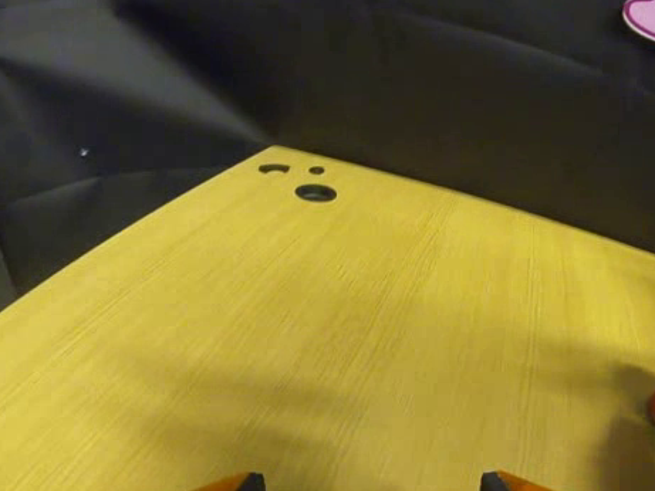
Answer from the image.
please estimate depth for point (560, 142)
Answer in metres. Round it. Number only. 0.50
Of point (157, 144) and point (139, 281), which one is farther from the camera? point (157, 144)
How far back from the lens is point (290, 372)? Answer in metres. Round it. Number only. 0.32
